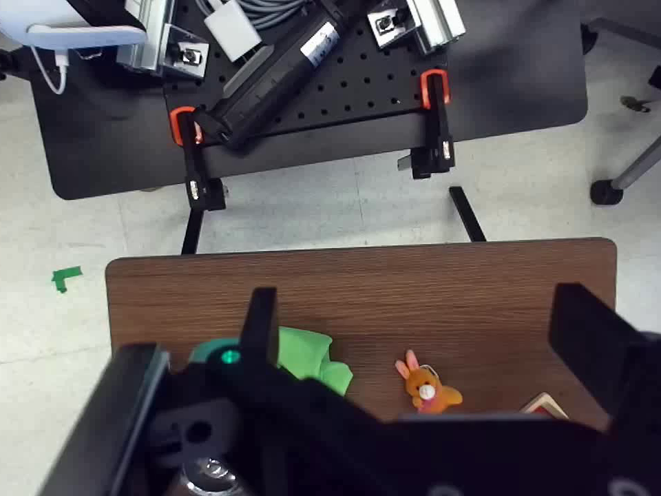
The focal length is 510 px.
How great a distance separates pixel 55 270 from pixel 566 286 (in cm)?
136.7

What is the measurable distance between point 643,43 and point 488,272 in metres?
0.93

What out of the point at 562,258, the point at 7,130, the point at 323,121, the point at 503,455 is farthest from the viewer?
the point at 7,130

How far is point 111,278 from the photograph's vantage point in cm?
61.7

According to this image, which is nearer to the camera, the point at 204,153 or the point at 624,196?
the point at 204,153

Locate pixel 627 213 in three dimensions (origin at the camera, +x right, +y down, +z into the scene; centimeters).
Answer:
(80.3, -9.4, 136.1)

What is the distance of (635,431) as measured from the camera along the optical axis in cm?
8.3

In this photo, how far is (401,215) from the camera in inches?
53.16

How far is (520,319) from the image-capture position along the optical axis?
63.5cm

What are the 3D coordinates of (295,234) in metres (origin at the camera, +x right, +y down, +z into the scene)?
(-0.094, -0.036, 1.345)

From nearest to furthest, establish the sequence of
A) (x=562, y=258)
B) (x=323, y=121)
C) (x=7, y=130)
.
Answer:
(x=323, y=121) → (x=562, y=258) → (x=7, y=130)

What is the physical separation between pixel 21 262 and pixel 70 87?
0.89 metres

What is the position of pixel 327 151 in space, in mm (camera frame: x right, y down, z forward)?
(-4, -111, 586)

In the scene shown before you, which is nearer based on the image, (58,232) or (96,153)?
(96,153)

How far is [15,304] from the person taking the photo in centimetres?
128.8

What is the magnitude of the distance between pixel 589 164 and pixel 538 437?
1.43m

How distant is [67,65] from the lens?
0.55 m

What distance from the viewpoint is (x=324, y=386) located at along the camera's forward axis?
0.10 metres

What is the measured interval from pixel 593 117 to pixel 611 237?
0.33m

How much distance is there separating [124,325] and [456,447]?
23.94 inches

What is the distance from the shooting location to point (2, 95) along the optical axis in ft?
4.03

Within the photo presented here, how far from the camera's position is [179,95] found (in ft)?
1.86

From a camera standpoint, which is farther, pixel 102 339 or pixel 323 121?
pixel 102 339
